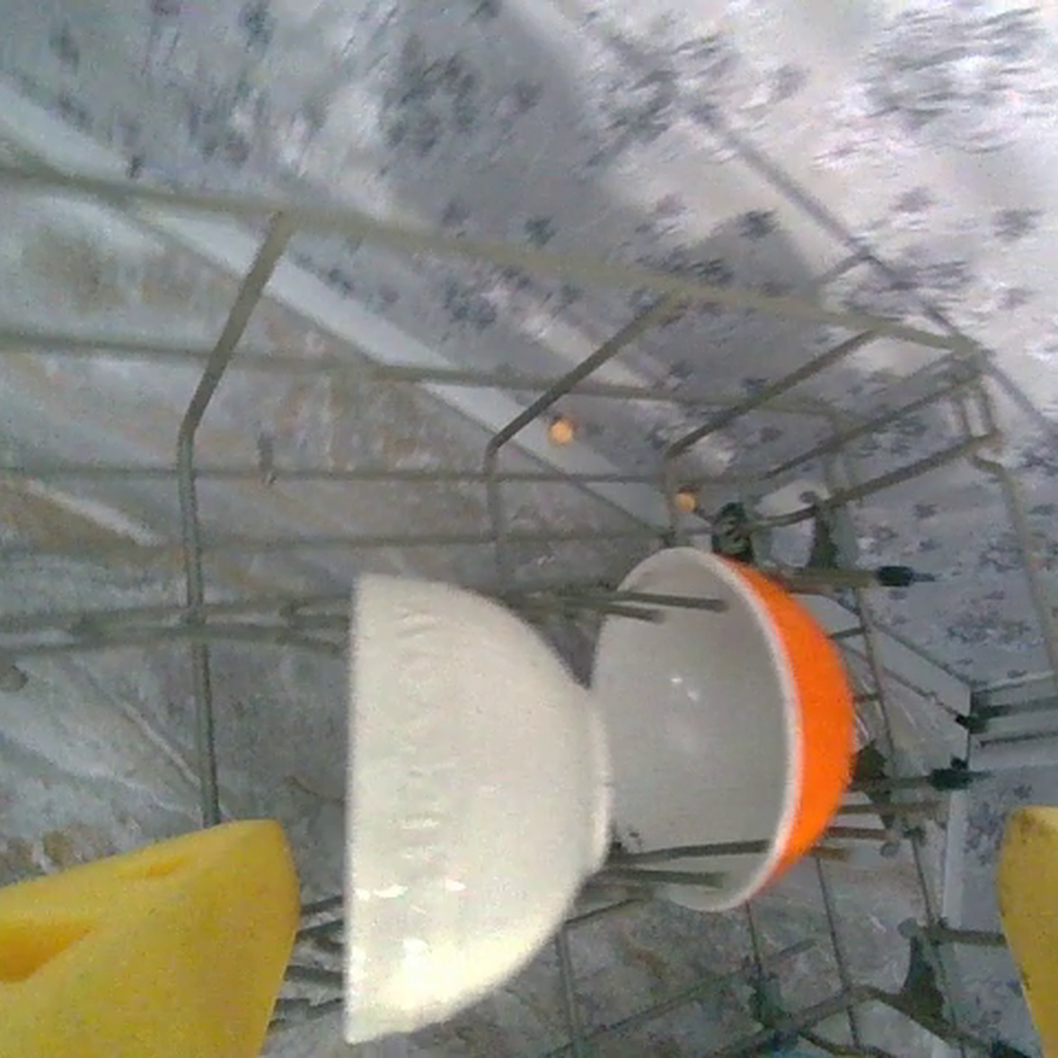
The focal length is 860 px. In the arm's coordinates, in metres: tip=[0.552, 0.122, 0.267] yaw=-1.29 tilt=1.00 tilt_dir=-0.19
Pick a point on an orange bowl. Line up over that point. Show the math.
Orange bowl: at (730, 710)
Going straight down, the gripper lands at: (358, 879)
Error right in the image ≈ 0.137 m
Error up in the image ≈ 0.055 m
Image right, in the arm's axes = (cos(yaw), sin(yaw)) = (cos(-1.29), sin(-1.29)) = (0.277, -0.961)
Image up, in the arm's axes = (-sin(yaw), cos(yaw)) = (0.961, 0.277)
Move = error right × image right + error up × image up = 0.137 × (0.277, -0.961) + 0.055 × (0.961, 0.277) = (0.091, -0.116) m
Goal = tip + move = (0.552, 0.122) + (0.091, -0.116) = (0.643, 0.006) m
Distance to move = √(0.091² + (-0.116)²) = 0.147 m
Already lined up (within 0.02 m)? 0.147 ≥ 0.02, so no
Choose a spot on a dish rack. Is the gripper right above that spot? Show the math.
Dish rack: at (294, 622)
Going straight down, the gripper lands at: (358, 879)
Error right in the image ≈ 0.011 m (as if seen from straight overhead; perspective puts the point's pixel left of the landing spot)
Error up in the image ≈ 0.091 m
Image right, in the arm's axes = (cos(yaw), sin(yaw)) = (cos(-1.29), sin(-1.29)) = (0.277, -0.961)
Image up, in the arm's axes = (-sin(yaw), cos(yaw)) = (0.961, 0.277)
Move = error right × image right + error up × image up = 0.011 × (0.277, -0.961) + 0.091 × (0.961, 0.277) = (0.090, 0.015) m
Goal = tip + move = (0.552, 0.122) + (0.090, 0.015) = (0.642, 0.137) m
Distance to move = √(0.090² + 0.015²) = 0.091 m
Lined up (within 0.02 m)? 0.091 ≥ 0.02, so no
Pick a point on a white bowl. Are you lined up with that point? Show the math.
White bowl: at (481, 765)
Going straight down, the gripper lands at: (358, 879)
Error right in the image ≈ 0.023 m
Error up in the image ≈ 0.022 m
Image right, in the arm's axes = (cos(yaw), sin(yaw)) = (cos(-1.29), sin(-1.29)) = (0.277, -0.961)
Image up, in the arm's axes = (-sin(yaw), cos(yaw)) = (0.961, 0.277)
Move = error right × image right + error up × image up = 0.023 × (0.277, -0.961) + 0.022 × (0.961, 0.277) = (0.028, -0.016) m
Goal = tip + move = (0.552, 0.122) + (0.028, -0.016) = (0.580, 0.106) m
Distance to move = √(0.028² + (-0.016)²) = 0.032 m
Lined up (within 0.02 m)? 0.032 ≥ 0.02, so no
